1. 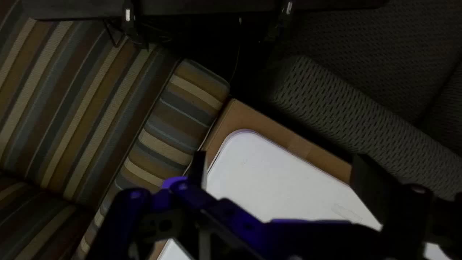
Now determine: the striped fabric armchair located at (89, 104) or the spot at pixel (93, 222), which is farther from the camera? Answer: the striped fabric armchair located at (89, 104)
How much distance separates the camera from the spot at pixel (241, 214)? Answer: 3.5 inches
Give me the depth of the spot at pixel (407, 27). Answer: 30.6 inches
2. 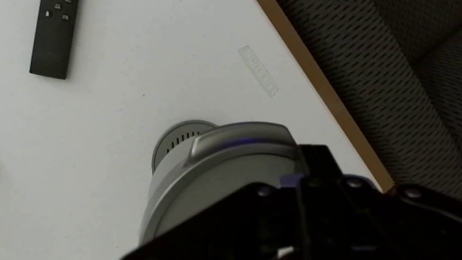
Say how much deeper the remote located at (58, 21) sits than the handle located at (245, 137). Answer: 9.5 inches
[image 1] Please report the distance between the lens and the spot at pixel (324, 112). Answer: 23.8 inches
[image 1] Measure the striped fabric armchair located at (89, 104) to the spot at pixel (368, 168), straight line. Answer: 29.4 inches
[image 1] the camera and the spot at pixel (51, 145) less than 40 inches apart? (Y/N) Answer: Y
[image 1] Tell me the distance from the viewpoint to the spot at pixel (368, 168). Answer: 5.6 inches
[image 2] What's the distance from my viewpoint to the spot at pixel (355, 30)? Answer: 22.1 inches
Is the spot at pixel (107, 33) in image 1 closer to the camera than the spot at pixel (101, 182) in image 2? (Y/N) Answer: N
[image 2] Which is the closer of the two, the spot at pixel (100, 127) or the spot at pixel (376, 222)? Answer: the spot at pixel (376, 222)
